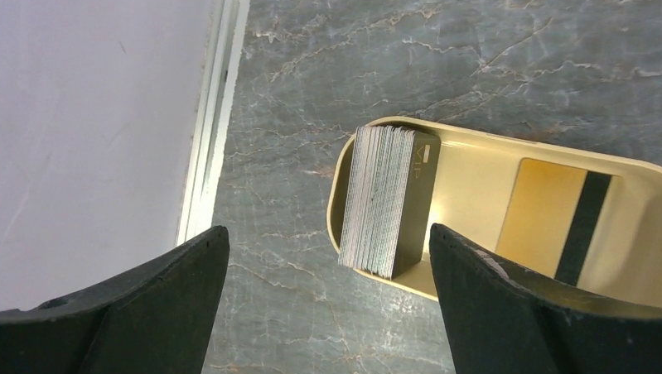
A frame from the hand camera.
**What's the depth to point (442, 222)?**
24.6 centimeters

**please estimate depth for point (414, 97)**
25.2 centimeters

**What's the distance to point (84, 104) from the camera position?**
27.3 centimeters

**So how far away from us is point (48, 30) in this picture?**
23.8 centimeters

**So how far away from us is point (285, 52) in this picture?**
29.0 centimeters

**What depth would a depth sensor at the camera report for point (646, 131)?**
20.0 centimeters

